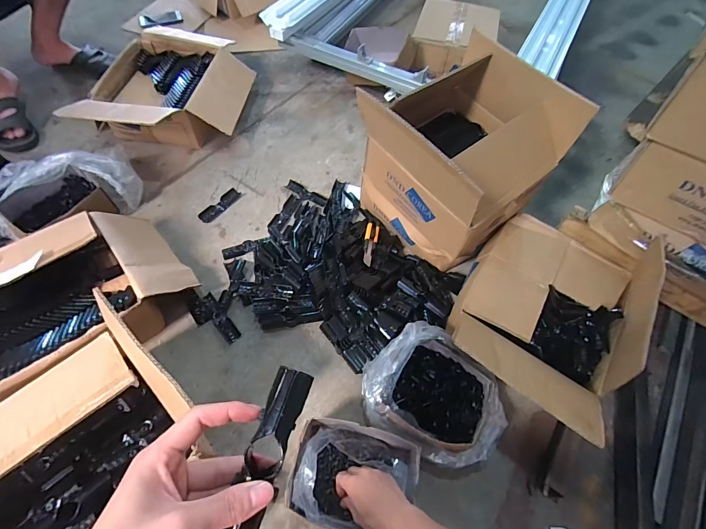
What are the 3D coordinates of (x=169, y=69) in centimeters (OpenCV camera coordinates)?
(-56.3, -59.9, 113.3)

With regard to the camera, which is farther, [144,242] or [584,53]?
[584,53]

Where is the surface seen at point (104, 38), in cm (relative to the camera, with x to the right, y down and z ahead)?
(-91.5, -83.3, 135.8)

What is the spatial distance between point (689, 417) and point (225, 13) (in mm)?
1879

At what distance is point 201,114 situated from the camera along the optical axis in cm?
101.8

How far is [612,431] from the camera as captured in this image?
742mm

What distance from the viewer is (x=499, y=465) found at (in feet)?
2.338

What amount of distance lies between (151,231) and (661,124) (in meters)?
1.023

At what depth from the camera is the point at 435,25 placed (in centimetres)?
126.3

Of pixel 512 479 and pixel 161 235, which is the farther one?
pixel 161 235

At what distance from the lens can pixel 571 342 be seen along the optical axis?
724mm

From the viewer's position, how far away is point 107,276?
0.816 metres

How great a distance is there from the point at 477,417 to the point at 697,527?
0.406 meters

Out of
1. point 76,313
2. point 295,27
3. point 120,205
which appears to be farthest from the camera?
point 295,27

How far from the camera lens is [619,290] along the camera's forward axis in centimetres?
78.6

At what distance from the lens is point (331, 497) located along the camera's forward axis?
0.640m

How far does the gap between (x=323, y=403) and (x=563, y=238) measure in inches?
25.37

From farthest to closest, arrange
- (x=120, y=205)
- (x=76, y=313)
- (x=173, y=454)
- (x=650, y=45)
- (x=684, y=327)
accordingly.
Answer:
(x=650, y=45) → (x=120, y=205) → (x=684, y=327) → (x=76, y=313) → (x=173, y=454)

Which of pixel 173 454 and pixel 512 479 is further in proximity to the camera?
pixel 512 479

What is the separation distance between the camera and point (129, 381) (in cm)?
58.1

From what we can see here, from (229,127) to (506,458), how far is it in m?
1.075

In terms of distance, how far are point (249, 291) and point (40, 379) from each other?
1.274 ft

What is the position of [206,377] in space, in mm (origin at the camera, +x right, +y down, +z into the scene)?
(-306, 236, 771)
